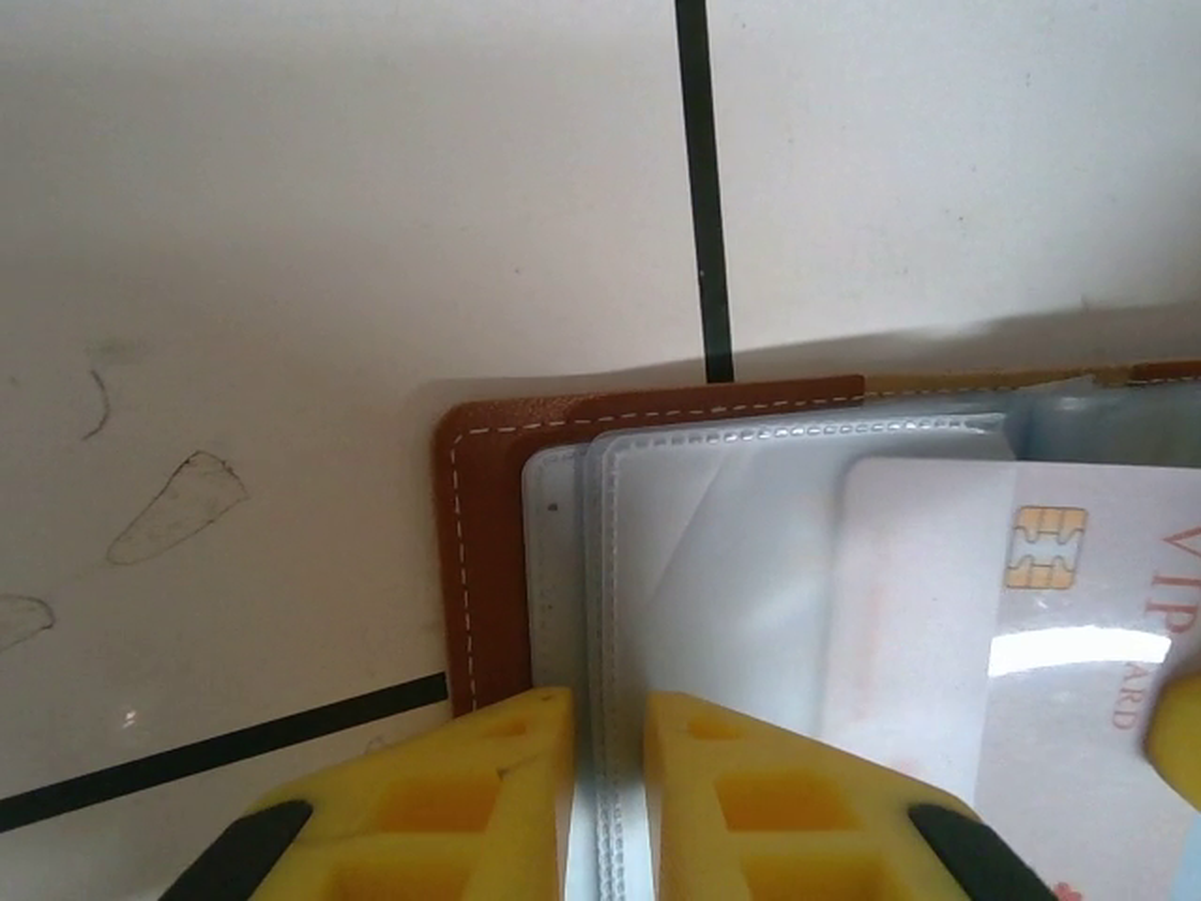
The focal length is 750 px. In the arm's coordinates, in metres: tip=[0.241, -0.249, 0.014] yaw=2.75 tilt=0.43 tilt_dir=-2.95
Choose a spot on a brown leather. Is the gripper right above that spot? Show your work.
Brown leather: pixel (485, 440)
Going straight down, the gripper lands at: (608, 725)
Offset right in the picture ≈ -0.013 m
Offset up in the picture ≈ 0.037 m
Picture right, in the arm's axes = (cos(yaw), sin(yaw)) = (cos(2.75), sin(2.75)) = (-0.924, 0.382)
Picture up, in the arm's axes = (-sin(yaw), cos(yaw)) = (-0.382, -0.924)
Move = offset right × picture right + offset up × picture up = -0.013 × (-0.924, 0.382) + 0.037 × (-0.382, -0.924) = (-0.002, -0.039) m
Goal = tip + move = (0.241, -0.249) + (-0.002, -0.039) = (0.239, -0.288) m
Distance to move = √((-0.002)² + (-0.039)²) = 0.039 m
Lined up (within 0.02 m)? 0.039 ≥ 0.02, so no
